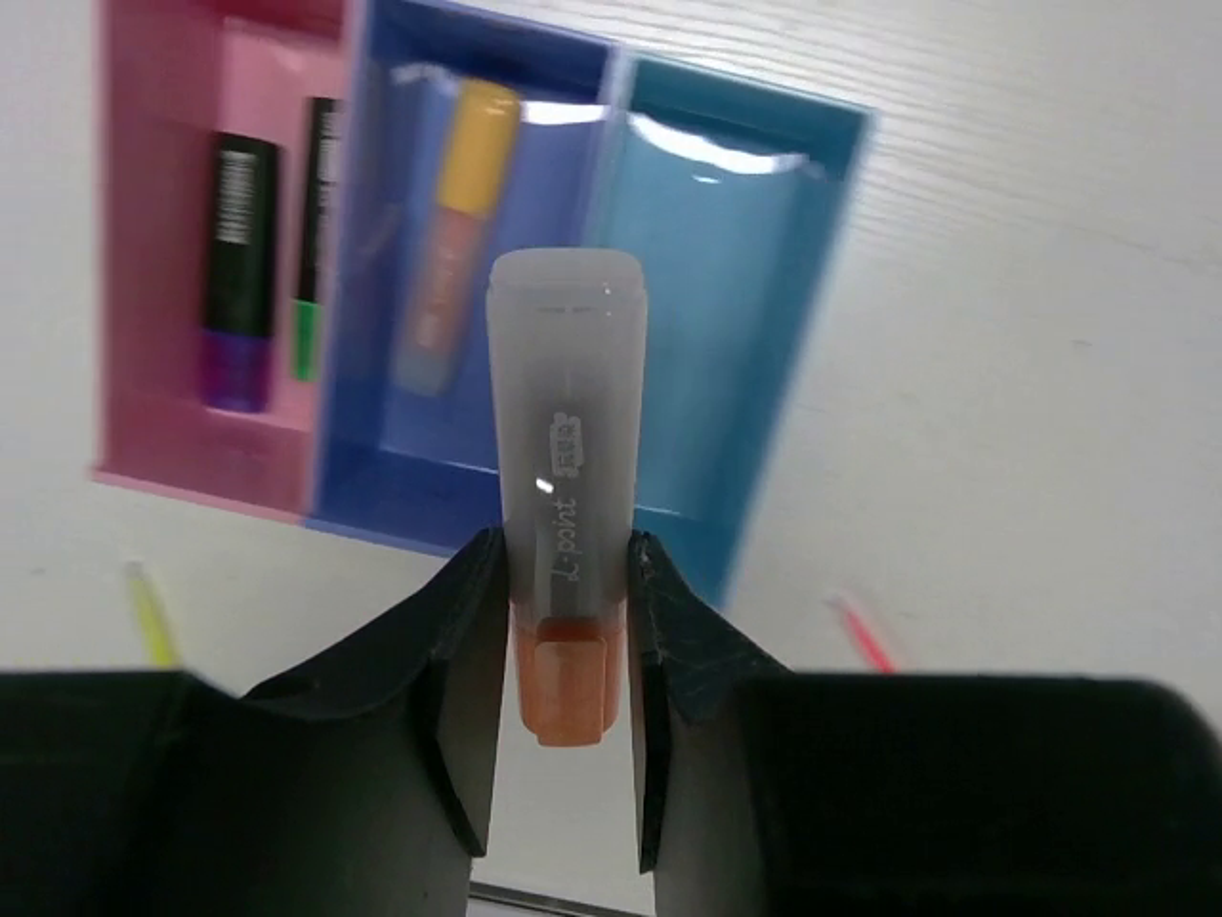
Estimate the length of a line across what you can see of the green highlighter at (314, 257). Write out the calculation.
Physical size ≈ 10.7 cm
Edges: (305, 379), (326, 97)
Apparent size = √((326 − 305)² + (379 − 97)²) = 283 px
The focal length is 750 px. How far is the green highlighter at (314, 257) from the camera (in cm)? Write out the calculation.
Depth = focal length × physical size ÷ apparent size = 750 × 10.7 ÷ 283 = 28.4 cm
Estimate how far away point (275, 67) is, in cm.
27.4
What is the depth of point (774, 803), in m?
0.035
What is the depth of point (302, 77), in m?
0.275
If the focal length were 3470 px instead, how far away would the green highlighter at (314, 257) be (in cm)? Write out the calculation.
Depth = focal length × physical size ÷ apparent size = 3470 × 10.7 ÷ 283 = 131.2 cm
